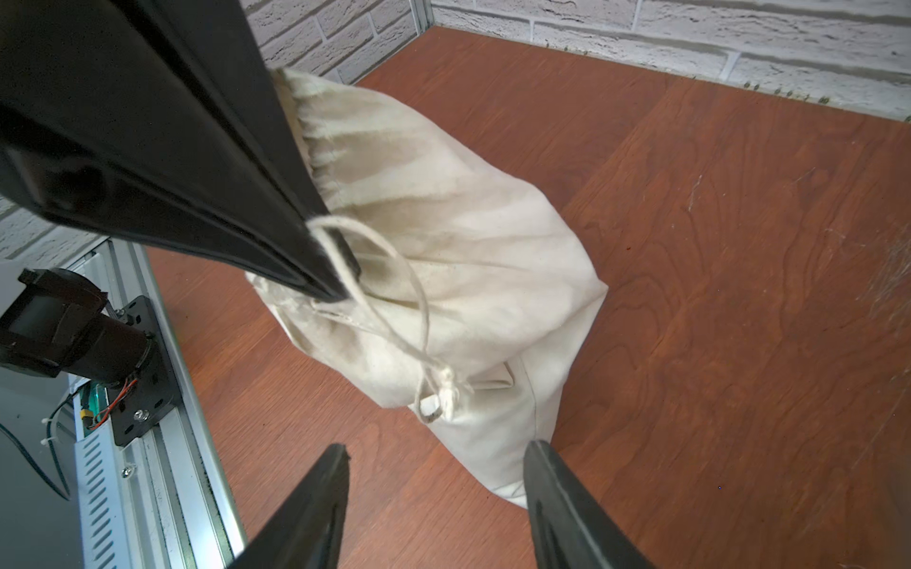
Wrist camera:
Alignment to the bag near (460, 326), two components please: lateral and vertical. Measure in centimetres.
0.7 cm right; 1.8 cm up.
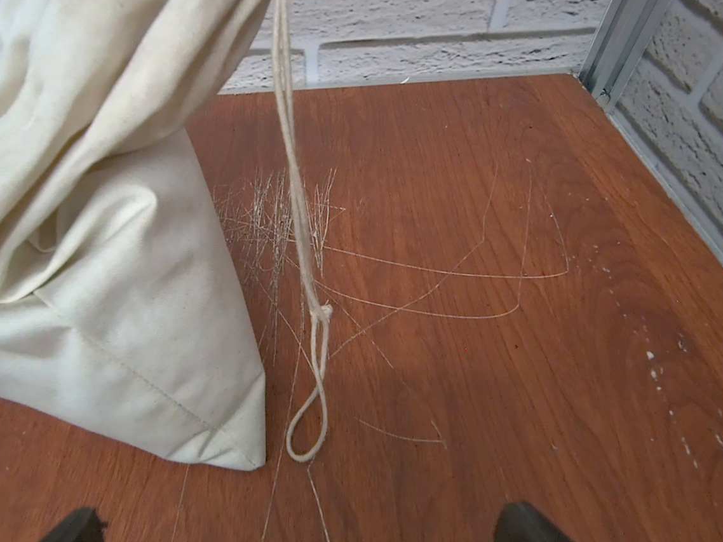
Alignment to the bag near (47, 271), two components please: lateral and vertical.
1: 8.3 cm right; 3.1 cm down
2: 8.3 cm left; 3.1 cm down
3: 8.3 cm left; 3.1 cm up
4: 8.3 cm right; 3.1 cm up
3
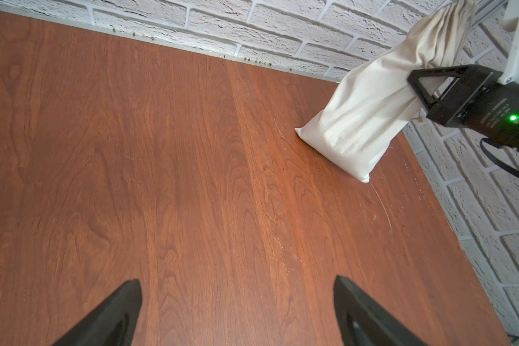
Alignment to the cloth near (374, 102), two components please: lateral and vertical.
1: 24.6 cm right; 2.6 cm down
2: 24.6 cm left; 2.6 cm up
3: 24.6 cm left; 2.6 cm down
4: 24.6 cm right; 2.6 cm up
4
